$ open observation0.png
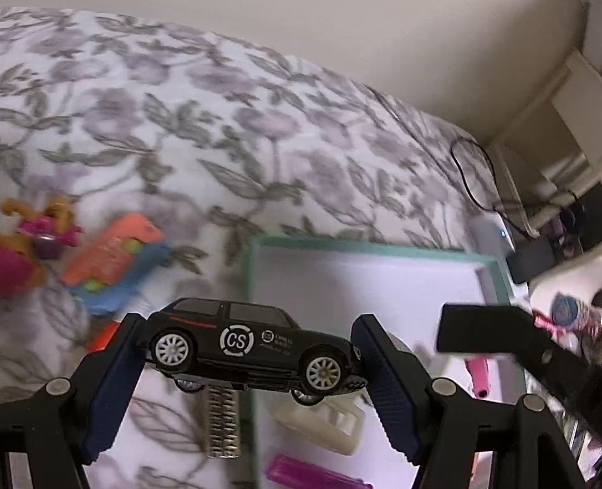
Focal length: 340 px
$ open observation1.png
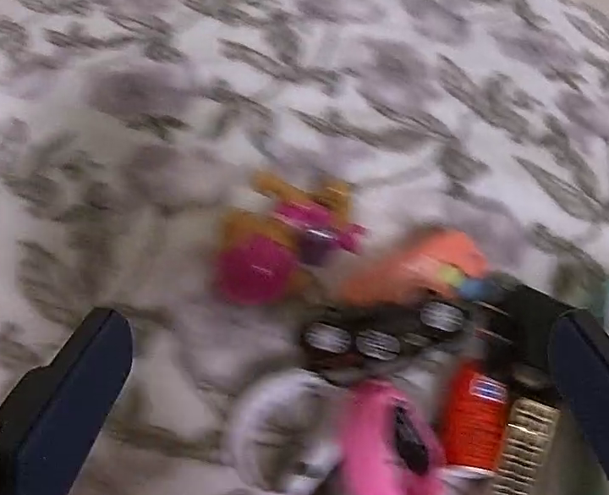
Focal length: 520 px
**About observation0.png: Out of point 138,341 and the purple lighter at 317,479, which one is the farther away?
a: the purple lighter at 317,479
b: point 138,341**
a: the purple lighter at 317,479

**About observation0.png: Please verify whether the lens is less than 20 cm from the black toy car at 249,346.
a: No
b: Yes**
b: Yes

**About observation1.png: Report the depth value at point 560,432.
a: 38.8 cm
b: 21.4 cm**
b: 21.4 cm

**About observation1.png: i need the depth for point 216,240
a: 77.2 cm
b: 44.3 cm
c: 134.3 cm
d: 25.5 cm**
d: 25.5 cm

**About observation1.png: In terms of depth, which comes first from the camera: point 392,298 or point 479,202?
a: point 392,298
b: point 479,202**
a: point 392,298

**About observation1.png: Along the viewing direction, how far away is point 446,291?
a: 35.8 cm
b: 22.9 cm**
b: 22.9 cm

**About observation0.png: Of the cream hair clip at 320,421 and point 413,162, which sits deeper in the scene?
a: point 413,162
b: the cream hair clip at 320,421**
a: point 413,162

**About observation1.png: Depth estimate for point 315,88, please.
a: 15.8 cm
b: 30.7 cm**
b: 30.7 cm

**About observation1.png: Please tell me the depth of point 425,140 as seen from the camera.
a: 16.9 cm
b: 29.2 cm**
b: 29.2 cm

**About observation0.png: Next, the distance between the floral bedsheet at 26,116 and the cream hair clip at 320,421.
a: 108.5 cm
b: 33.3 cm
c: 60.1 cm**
b: 33.3 cm

